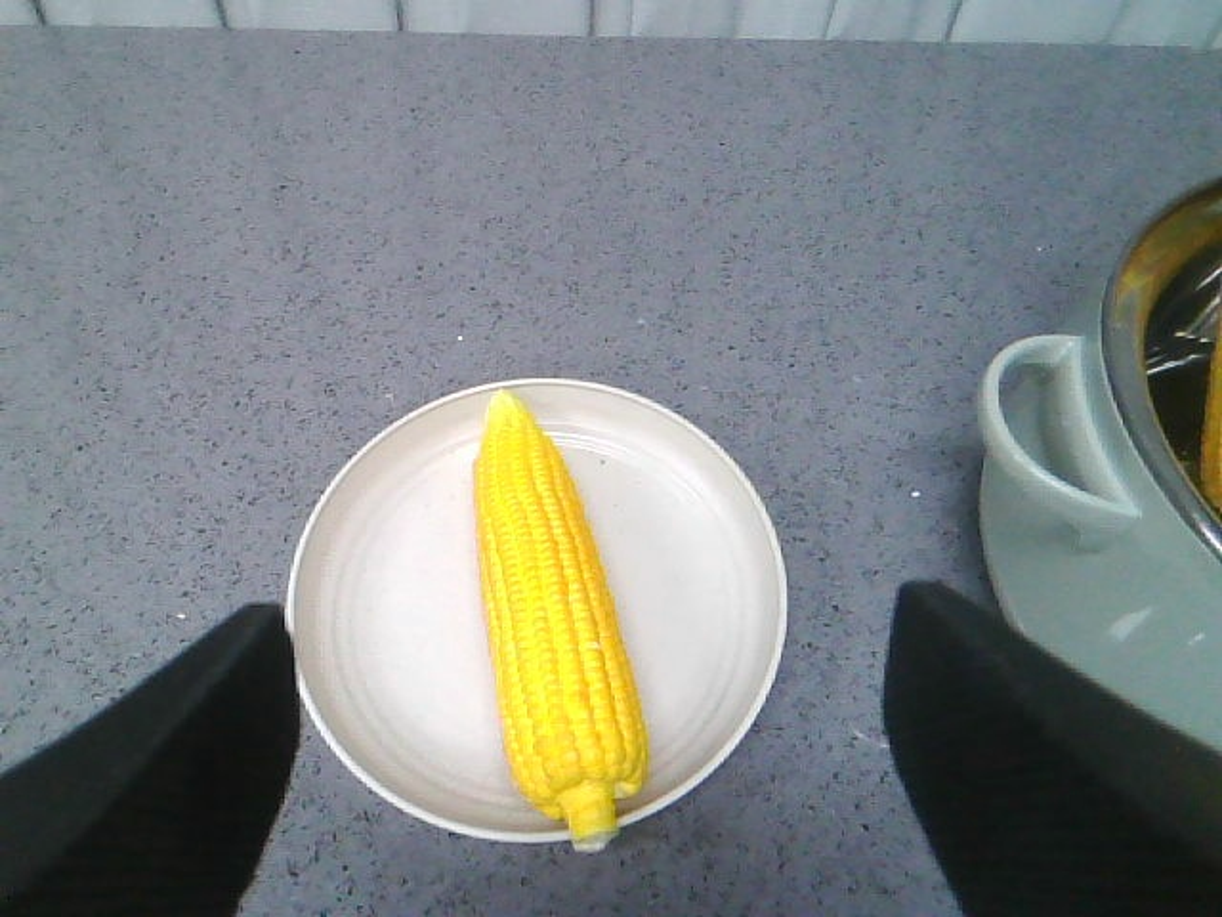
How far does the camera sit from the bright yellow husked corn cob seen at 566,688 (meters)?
Roughly 0.326 meters
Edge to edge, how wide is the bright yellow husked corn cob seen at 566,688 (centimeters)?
Roughly 4.6 centimeters
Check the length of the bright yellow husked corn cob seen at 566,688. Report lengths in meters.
Roughly 0.191 meters
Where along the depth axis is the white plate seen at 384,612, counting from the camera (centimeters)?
Roughly 38.4 centimeters
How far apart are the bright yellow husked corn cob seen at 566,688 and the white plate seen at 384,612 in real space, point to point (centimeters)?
Roughly 9.6 centimeters
